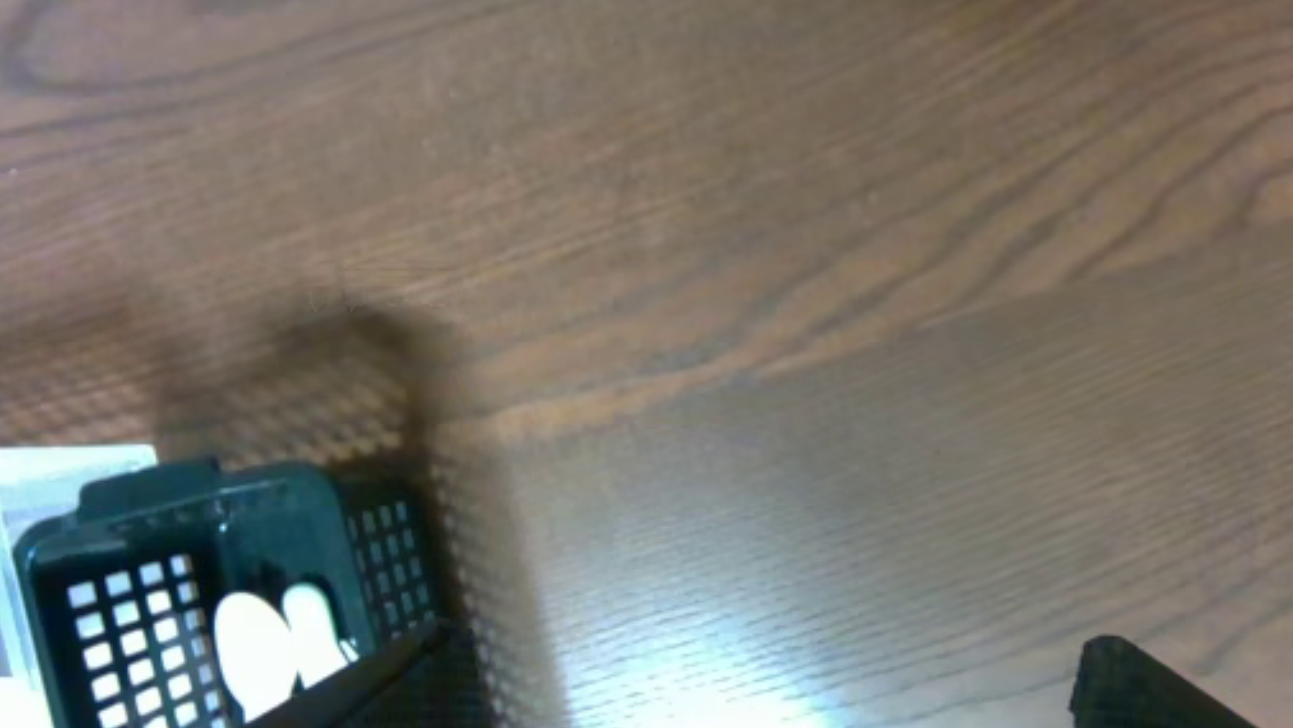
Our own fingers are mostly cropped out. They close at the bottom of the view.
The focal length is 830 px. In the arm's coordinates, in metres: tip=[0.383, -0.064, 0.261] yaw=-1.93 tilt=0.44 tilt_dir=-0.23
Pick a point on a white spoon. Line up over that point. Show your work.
White spoon: pixel (251, 632)
Spot straight below the gripper: (811, 476)
Offset right in the image ≈ -0.248 m
Offset up in the image ≈ -0.072 m
Image right, in the arm's axes = (cos(yaw), sin(yaw)) = (cos(-1.93), sin(-1.93)) = (-0.352, -0.936)
Image up, in the arm's axes = (-sin(yaw), cos(yaw)) = (0.936, -0.352)
Move = offset right · image right + offset up · image up = -0.248 · (-0.352, -0.936) + (-0.072) · (0.936, -0.352) = (0.020, 0.257) m
Target = tip + move = (0.383, -0.064) + (0.020, 0.257) = (0.403, 0.193) m
Distance to move = √(0.020² + 0.257²) = 0.258 m
Lined up before moving (within 0.02 m)? 0.258 ≥ 0.02, so no
